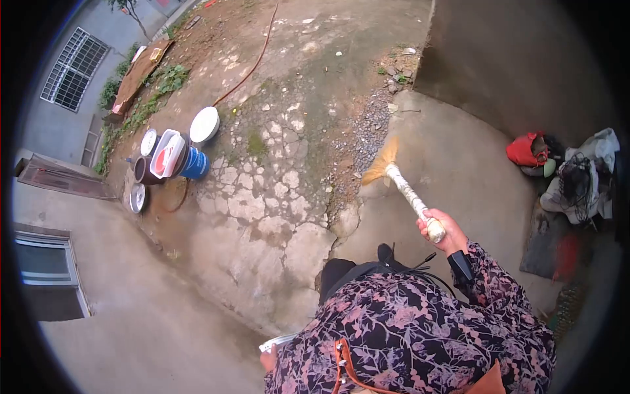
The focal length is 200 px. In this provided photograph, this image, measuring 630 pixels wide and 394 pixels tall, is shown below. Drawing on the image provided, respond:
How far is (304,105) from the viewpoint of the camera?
5.128ft

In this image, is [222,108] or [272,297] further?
[222,108]

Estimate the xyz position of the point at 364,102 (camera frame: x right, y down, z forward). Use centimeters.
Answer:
(35.2, -78.0, 149.1)

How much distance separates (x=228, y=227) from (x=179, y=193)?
30.21 inches

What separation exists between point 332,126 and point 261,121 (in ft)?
2.092

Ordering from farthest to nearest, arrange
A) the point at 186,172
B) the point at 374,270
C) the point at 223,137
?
the point at 223,137
the point at 186,172
the point at 374,270

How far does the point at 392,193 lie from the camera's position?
1.332 metres

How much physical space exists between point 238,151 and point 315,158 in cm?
70.2

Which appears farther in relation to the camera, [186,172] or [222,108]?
[222,108]

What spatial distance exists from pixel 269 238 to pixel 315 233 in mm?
358

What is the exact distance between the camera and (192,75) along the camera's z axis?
1870 mm

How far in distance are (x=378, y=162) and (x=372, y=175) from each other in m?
0.083

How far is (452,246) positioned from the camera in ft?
1.217

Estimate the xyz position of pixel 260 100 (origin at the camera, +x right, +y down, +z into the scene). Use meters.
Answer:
(-0.571, -0.908, 1.673)

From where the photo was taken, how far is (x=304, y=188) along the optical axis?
1480 millimetres

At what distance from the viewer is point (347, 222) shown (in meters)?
1.396

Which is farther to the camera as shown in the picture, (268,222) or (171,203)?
(171,203)

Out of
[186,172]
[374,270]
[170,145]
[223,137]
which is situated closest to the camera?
[374,270]

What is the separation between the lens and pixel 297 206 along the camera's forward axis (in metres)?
1.469

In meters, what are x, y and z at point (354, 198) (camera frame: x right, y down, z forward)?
(0.230, 0.002, 1.415)

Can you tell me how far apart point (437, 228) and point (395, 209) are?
962 mm

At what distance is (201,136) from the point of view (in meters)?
1.589

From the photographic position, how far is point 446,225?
0.387 meters
